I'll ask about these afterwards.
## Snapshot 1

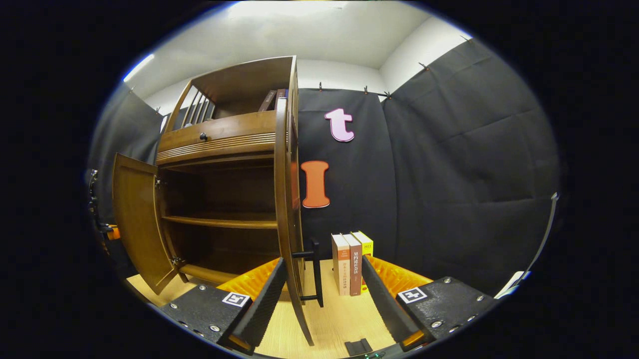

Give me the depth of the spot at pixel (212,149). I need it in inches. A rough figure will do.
17 in.
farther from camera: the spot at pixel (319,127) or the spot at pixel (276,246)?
The spot at pixel (319,127).
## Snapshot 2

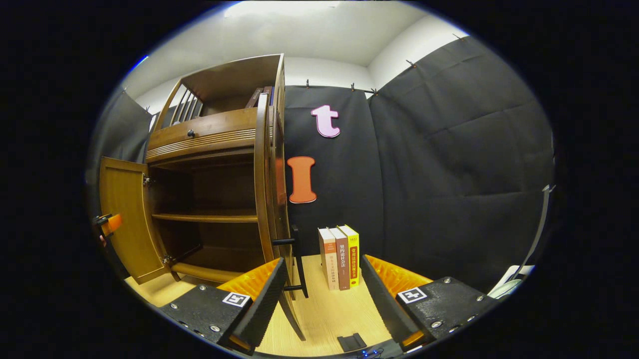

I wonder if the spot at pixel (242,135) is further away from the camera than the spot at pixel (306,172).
No.
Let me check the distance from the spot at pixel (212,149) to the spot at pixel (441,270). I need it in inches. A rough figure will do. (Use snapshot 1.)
49 in.
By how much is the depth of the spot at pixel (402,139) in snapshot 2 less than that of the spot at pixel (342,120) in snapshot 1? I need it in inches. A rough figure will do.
7 in.
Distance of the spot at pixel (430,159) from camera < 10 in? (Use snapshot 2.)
No.
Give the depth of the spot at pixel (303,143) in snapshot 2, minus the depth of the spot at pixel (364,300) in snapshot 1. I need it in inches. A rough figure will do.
24 in.
